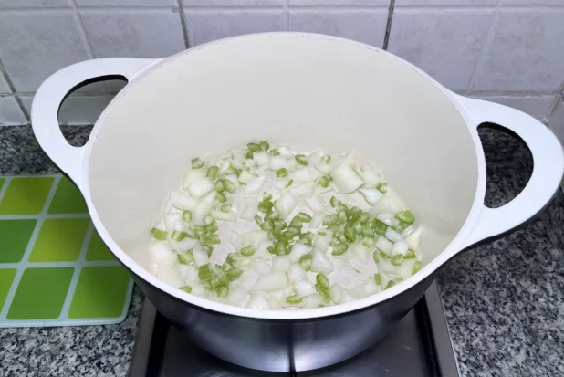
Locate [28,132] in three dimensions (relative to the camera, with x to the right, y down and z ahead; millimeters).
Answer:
(-438, -96, 845)

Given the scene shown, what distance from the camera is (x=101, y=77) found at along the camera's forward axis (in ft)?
2.03

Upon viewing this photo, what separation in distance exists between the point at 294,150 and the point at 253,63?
0.18m

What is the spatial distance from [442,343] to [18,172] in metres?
0.77

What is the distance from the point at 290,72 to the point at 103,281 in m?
0.42

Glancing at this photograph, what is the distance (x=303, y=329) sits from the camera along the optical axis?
436mm

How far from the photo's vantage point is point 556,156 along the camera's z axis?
1.68 feet

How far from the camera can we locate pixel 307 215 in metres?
0.75

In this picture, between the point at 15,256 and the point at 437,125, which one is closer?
the point at 437,125

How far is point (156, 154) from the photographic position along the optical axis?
2.38ft

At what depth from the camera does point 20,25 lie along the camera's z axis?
0.71m

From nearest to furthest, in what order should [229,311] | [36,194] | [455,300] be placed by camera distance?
1. [229,311]
2. [455,300]
3. [36,194]

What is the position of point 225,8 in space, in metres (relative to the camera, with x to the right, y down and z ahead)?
(-0.08, -0.25, 0.69)

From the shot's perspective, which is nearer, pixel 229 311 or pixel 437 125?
pixel 229 311

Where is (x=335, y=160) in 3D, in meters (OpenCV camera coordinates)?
(0.09, -0.05, 0.80)

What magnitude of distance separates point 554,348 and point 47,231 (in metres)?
0.77

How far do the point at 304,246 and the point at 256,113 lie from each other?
23cm

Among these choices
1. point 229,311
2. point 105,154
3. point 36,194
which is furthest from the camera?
point 36,194

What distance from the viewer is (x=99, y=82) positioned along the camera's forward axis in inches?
30.8

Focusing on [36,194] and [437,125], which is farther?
[36,194]

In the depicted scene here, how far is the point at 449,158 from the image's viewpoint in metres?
0.62

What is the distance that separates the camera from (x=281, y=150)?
2.67ft

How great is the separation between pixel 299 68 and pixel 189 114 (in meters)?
0.18
